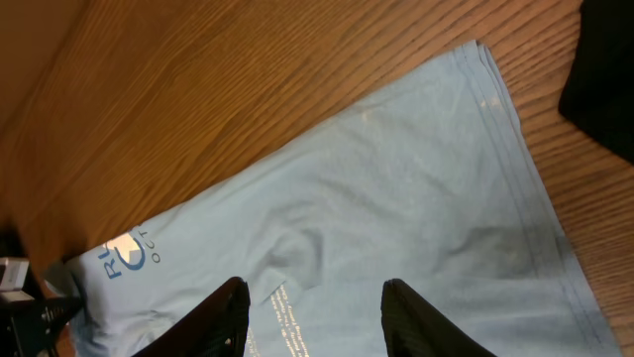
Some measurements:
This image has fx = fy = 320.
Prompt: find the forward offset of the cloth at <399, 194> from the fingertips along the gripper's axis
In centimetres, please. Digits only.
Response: 16.7

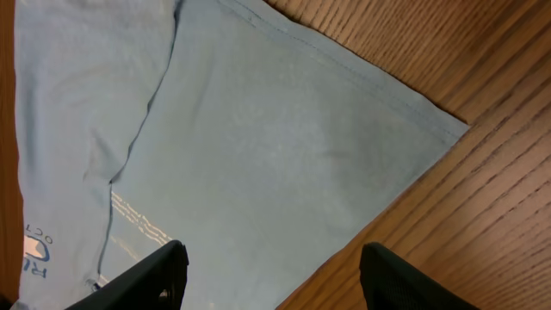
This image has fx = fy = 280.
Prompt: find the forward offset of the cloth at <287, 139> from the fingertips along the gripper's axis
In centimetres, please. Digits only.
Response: 12.0

